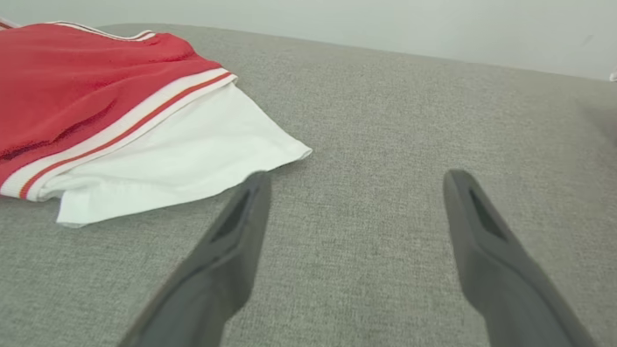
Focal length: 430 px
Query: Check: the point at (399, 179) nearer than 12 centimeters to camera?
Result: No
